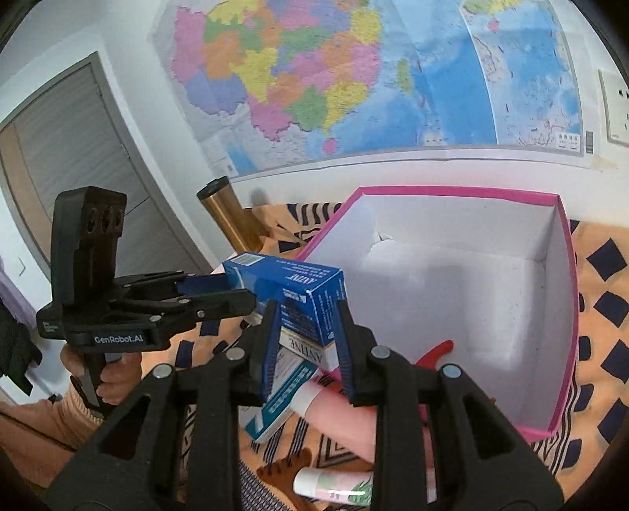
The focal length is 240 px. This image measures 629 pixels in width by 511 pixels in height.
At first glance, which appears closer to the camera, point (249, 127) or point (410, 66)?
point (410, 66)

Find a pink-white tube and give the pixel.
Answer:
(334,484)

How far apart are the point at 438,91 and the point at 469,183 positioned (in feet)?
0.432

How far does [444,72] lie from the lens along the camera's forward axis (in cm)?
19.5

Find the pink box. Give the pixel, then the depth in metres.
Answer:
[452, 192], 0.253 metres

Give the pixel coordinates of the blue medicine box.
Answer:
[291,279]

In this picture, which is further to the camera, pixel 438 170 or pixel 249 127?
pixel 249 127

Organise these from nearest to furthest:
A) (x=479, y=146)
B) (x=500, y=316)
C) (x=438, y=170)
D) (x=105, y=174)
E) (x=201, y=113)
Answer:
(x=500, y=316)
(x=479, y=146)
(x=438, y=170)
(x=201, y=113)
(x=105, y=174)

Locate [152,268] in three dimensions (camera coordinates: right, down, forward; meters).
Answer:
(-0.933, 0.130, 1.275)

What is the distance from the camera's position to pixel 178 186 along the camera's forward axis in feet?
3.727

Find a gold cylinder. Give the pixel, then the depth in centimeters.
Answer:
[228,212], 51.7 centimeters

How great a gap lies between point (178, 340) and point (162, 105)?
831 millimetres

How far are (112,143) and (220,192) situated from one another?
1.188 m

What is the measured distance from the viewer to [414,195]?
0.970ft

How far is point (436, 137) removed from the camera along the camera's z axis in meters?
0.264

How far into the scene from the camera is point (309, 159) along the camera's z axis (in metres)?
0.450

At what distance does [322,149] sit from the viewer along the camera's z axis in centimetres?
41.1

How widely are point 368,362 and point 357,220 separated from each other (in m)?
0.300

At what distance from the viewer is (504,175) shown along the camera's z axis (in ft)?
0.735

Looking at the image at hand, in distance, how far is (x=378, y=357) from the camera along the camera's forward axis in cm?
7.3

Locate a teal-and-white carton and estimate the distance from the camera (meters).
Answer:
[275,405], 0.229 meters

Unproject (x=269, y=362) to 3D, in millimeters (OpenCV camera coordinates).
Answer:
(-13, 41, 79)
